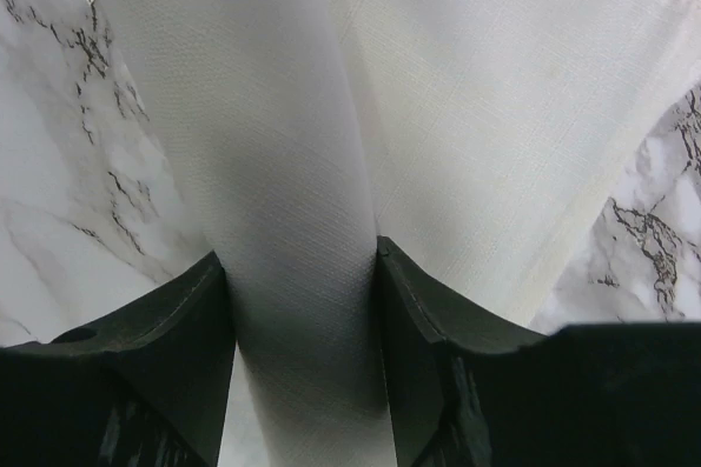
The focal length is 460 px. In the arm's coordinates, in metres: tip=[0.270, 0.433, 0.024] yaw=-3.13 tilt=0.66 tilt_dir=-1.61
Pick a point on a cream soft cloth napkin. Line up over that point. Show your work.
Cream soft cloth napkin: at (440, 75)
Going straight down, the gripper lands at: (308, 248)
Gap right in the picture ≈ 0.042 m
Gap up in the picture ≈ 0.054 m
Picture right, in the arm's axes = (cos(yaw), sin(yaw)) = (cos(-3.13), sin(-3.13)) = (-1.000, -0.012)
Picture up, in the arm's axes = (-sin(yaw), cos(yaw)) = (0.012, -1.000)
Move = gap right × picture right + gap up × picture up = 0.042 × (-1.000, -0.012) + 0.054 × (0.012, -1.000) = (-0.041, -0.055) m
Goal = tip + move = (0.270, 0.433) + (-0.041, -0.055) = (0.229, 0.378) m
Distance to move = √((-0.041)² + (-0.055)²) = 0.069 m
Lined up to begin with (within 0.02 m)? 0.069 ≥ 0.02, so no
